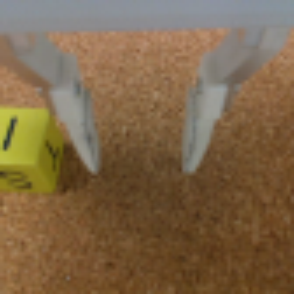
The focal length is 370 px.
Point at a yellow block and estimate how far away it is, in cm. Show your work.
Location: (29, 141)
Endpoints: (31, 110), (31, 190)
Size in the image = 190 - 110 = 80 px
True size ~ 4.3 cm
Depth = focal length * true size / size in the image = 370 * 4.3 / 80 = 19.9 cm
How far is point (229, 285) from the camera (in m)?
0.184
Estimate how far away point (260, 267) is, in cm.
18.7
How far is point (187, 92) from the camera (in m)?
0.243
